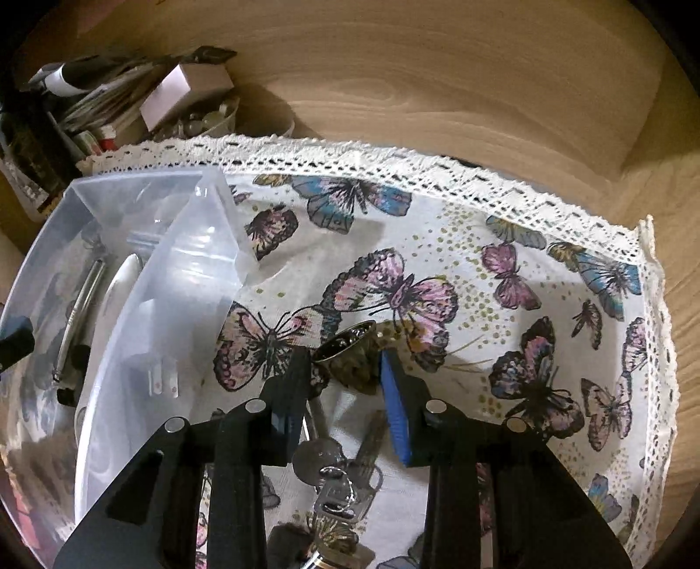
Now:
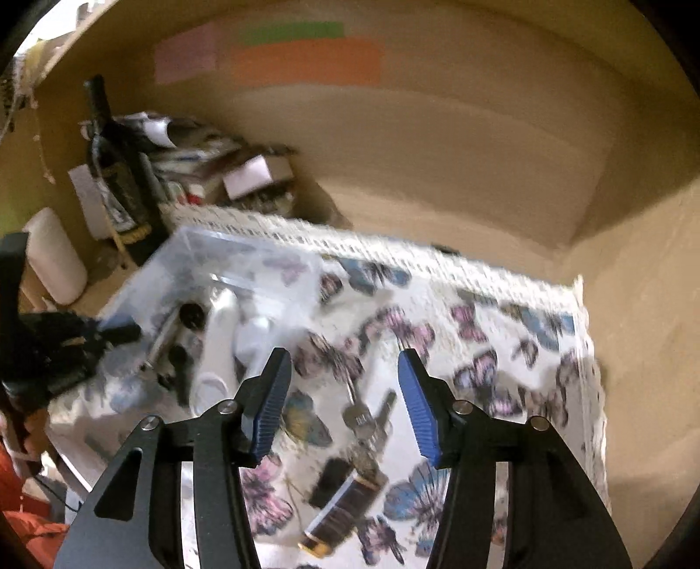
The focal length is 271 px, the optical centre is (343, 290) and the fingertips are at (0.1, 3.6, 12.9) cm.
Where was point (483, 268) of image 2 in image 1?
[522, 187]
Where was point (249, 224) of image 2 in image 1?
[166, 155]
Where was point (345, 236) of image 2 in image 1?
[302, 146]
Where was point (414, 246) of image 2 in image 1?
[414, 153]
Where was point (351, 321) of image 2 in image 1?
[310, 280]
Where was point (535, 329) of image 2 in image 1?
[596, 285]
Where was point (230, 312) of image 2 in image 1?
[120, 290]
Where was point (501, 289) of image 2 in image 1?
[548, 220]
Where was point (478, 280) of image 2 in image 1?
[517, 204]
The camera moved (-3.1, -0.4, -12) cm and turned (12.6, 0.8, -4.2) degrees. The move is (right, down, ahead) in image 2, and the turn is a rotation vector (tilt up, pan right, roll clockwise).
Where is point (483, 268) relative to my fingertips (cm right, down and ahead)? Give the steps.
Same point in image 1: (522, 187)
Lens distortion: too large to triangulate
Depth by eye ≈ 30.2 cm
Right of the camera ≈ 17.3 cm
Down from the camera ≈ -2.7 cm
From the fingertips = (right, down, depth) - fingertips = (17.3, -2.7, 30.2) - (0.1, 3.6, 12.9) = (17.2, -6.3, 17.3) cm
Between the fingers? no
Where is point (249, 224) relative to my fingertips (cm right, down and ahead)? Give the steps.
Same point in image 1: (166, 155)
Lens distortion: too large to triangulate
Depth by eye ≈ 32.0 cm
Right of the camera ≈ -11.8 cm
Down from the camera ≈ -8.3 cm
From the fingertips = (right, down, depth) - fingertips = (-11.8, -8.3, 32.0) - (0.1, 3.6, 12.9) = (-11.9, -11.9, 19.1) cm
Between the fingers? no
